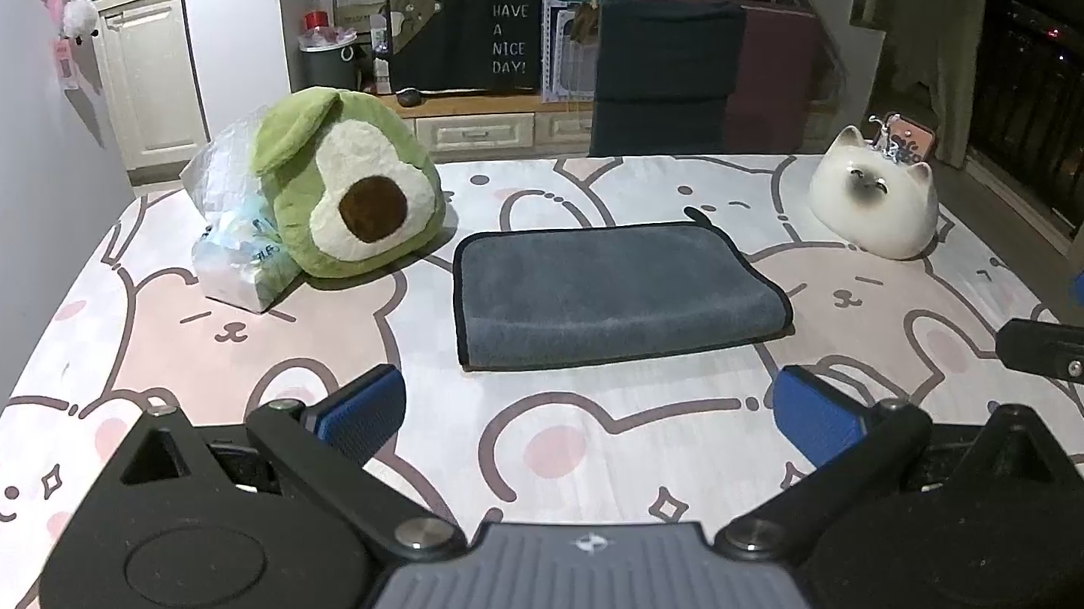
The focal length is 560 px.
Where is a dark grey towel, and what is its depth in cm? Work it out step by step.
Position in the image: (538, 299)
Endpoints: (454, 304), (777, 286)
Size in pixels = √((777 - 454)² + (304 - 286)²) = 324 px
True size ≈ 29.2 cm
Distance from the camera = focal length · true size / size in pixels = 560 · 29.2 / 324 = 50.5 cm
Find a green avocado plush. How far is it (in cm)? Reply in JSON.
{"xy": [351, 184], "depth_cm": 47.7}
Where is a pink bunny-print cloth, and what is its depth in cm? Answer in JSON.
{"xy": [676, 438], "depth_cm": 39.0}
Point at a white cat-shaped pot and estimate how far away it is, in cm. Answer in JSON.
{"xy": [877, 201], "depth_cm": 57.2}
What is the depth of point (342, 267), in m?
0.48
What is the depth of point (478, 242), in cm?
55.8
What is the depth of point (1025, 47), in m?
2.06
